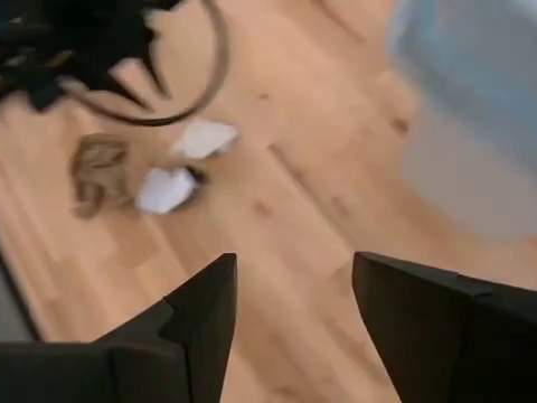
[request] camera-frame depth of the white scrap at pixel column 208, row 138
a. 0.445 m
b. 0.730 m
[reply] a. 0.445 m
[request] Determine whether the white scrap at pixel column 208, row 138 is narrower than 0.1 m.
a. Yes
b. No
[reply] a. Yes
